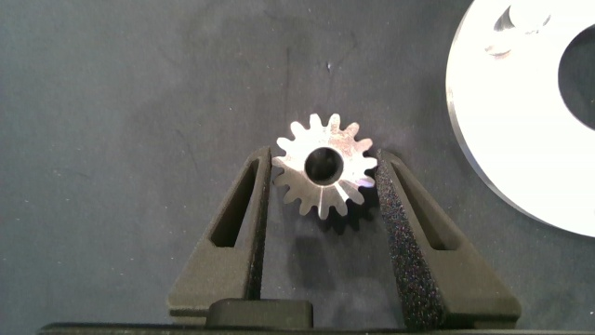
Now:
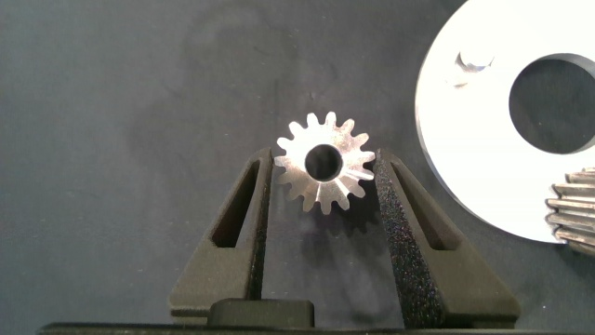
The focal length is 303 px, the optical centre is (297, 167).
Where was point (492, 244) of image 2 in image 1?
[531, 238]
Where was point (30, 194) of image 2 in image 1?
[13, 172]
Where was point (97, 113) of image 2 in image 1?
[87, 83]
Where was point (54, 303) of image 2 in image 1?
[38, 293]
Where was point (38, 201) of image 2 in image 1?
[22, 180]
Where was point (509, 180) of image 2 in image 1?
[556, 165]
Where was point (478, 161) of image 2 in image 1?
[519, 143]
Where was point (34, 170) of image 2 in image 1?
[18, 146]
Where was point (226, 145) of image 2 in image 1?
[230, 121]
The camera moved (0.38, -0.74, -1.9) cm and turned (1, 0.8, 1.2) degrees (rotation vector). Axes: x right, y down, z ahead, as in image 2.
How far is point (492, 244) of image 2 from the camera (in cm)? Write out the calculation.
Match in image 1: (531, 238)
Lens distortion: small
With the camera's turn undone = (531, 238) rotated by (-1, -0.8, -1.2) degrees = (527, 238)
Parallax in x = 527 - 492 = 35 px
Pixels from centre = 527 - 297 = 230 px
Depth = (focal length * move right - pixels from centre * move ahead) / parallax = (303 * 0.38 - 230 * (-1.9)) / 35 = (115.14 - (-437)) / 35 = 552.14 / 35 = 15.8 cm
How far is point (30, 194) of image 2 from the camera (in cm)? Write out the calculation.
Match in image 1: (13, 172)
Lens distortion: small
With the camera's turn undone = (13, 172) rotated by (-1, -0.8, -1.2) degrees = (5, 183)
Parallax in x = 5 - 30 = -25 px
Pixels from centre = 5 - 297 = -292 px
Depth = (focal length * move right - pixels from centre * move ahead) / parallax = (303 * 0.38 - (-292) * (-1.9)) / (-25) = (115.14 - 554.8) / (-25) = -439.66 / (-25) = 17.6 cm
